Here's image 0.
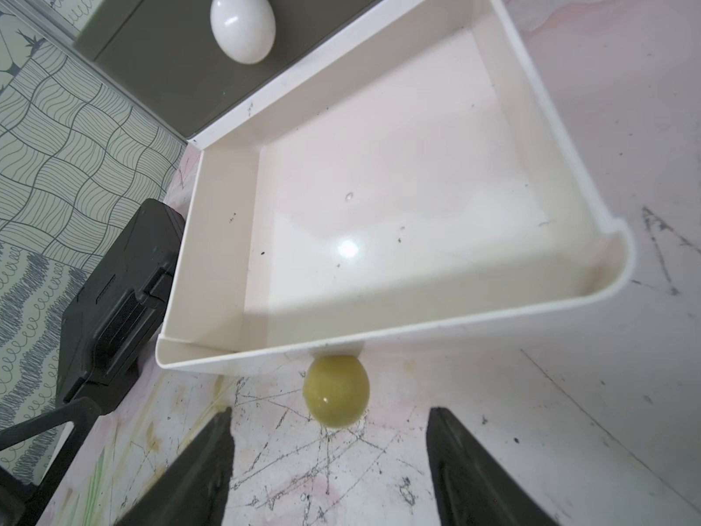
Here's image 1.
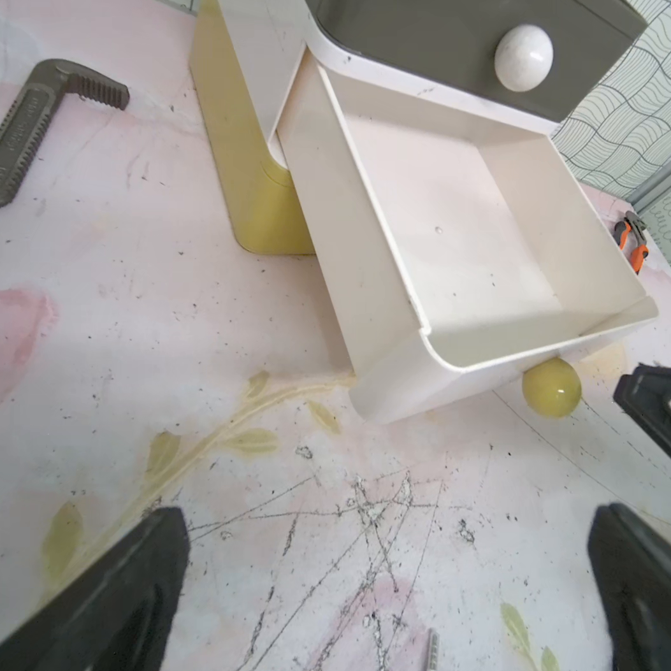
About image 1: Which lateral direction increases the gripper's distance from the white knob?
Left
